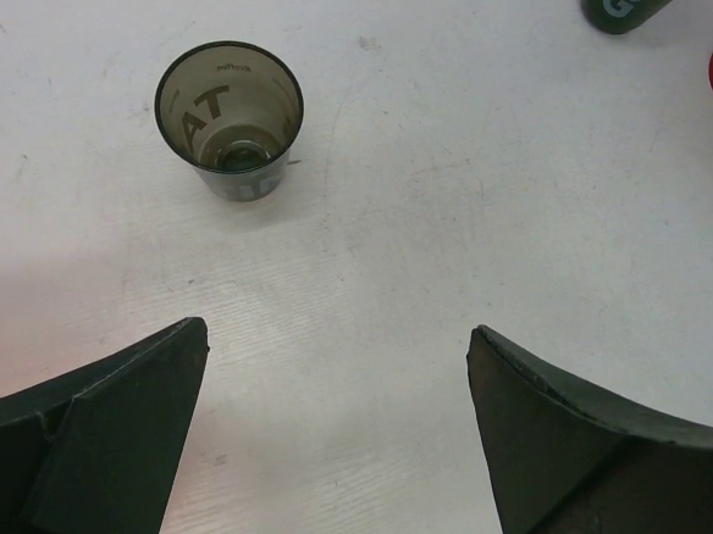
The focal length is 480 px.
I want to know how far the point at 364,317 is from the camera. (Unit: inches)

14.5 inches from the camera.

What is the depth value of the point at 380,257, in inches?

Its depth is about 14.9 inches.

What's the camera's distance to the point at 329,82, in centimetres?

The depth is 40.7 centimetres.

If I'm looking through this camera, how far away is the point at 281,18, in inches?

16.3 inches from the camera.

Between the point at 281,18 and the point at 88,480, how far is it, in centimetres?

Straight line: 41.6 centimetres.

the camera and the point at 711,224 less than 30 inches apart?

Yes

